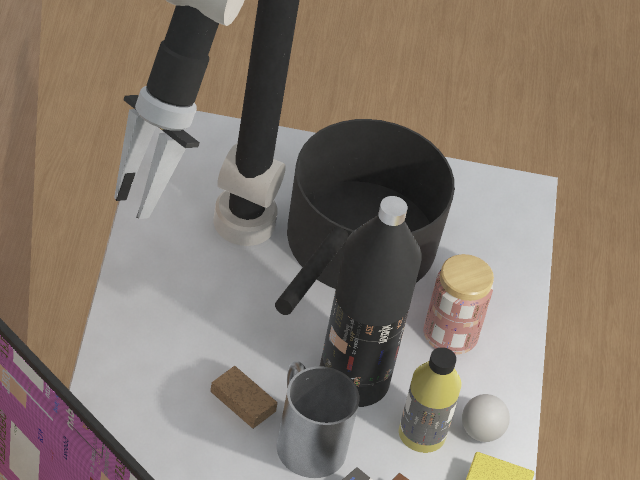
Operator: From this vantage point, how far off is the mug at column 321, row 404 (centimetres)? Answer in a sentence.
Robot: The mug at column 321, row 404 has a depth from the camera of 249 centimeters.
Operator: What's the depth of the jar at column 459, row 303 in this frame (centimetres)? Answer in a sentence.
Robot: In camera coordinates, the jar at column 459, row 303 has a depth of 254 centimeters.
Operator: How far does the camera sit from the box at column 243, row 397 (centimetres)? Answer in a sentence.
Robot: The range from the camera to the box at column 243, row 397 is 250 centimeters.
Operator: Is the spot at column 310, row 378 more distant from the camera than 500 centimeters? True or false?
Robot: false
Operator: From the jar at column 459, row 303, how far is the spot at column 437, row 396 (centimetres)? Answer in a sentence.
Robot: From the jar at column 459, row 303 to the spot at column 437, row 396 it is 15 centimeters.
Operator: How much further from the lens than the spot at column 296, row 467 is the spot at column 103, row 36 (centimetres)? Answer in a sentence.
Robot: Along the optical axis, the spot at column 103, row 36 is offset behind the spot at column 296, row 467 by 151 centimeters.
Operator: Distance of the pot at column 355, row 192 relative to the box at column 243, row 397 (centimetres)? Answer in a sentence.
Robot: Measured point to point, the box at column 243, row 397 and the pot at column 355, row 192 are 39 centimeters apart.
